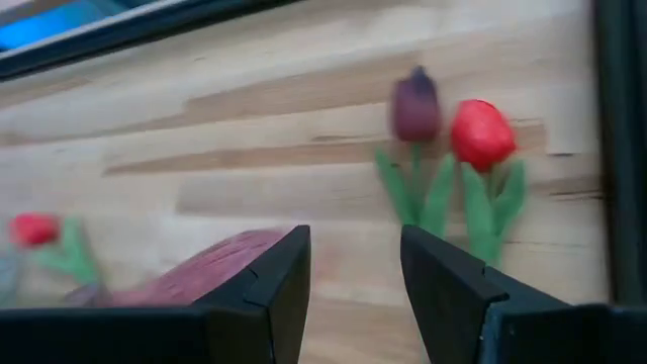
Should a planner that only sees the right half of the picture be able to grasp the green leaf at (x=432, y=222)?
yes
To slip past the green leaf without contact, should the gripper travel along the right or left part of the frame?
left
